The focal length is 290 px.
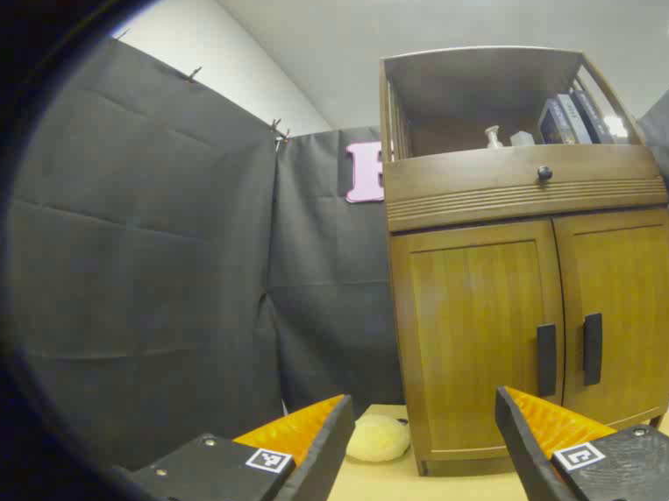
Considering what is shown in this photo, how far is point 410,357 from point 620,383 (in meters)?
0.368

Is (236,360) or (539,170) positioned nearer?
(539,170)

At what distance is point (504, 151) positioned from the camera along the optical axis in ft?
1.271

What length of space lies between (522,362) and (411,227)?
0.997 feet

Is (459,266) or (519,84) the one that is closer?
(459,266)

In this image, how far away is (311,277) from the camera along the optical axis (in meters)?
1.230

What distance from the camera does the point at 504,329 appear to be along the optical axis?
346 mm

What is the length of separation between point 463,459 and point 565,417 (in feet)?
1.537

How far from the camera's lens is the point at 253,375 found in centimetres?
109.2

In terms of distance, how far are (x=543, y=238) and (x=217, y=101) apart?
1384mm

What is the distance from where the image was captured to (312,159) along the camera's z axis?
133.0 cm

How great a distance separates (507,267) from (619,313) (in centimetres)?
21.0

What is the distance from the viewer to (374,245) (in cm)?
116.2

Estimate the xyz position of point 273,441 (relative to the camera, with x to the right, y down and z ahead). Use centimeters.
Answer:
(-3.3, 8.5, 8.9)

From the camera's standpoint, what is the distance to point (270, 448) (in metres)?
0.083

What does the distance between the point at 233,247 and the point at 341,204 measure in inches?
20.51

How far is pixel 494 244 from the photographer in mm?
372

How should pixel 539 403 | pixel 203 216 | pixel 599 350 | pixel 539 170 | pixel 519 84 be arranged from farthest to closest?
pixel 203 216, pixel 519 84, pixel 539 170, pixel 599 350, pixel 539 403

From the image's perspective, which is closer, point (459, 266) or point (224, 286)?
point (459, 266)

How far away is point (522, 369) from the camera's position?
32.0 centimetres

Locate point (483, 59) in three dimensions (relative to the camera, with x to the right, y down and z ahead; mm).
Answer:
(361, -634, 542)

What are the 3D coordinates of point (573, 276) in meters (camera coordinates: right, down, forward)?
(0.344, 0.044, 0.298)

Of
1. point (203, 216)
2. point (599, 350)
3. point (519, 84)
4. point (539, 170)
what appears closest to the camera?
point (599, 350)
